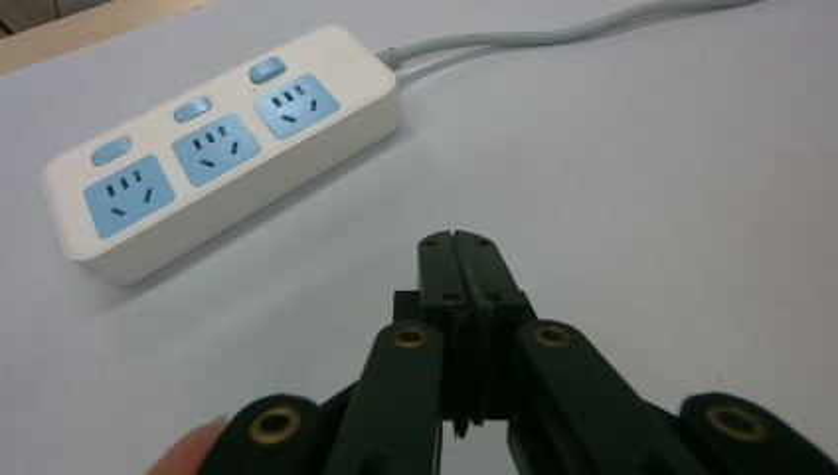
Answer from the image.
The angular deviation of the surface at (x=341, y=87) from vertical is 89°.
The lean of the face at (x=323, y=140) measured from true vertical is 3°.
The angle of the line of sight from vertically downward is 30°.
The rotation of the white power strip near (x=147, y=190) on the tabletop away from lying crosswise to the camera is 36°.
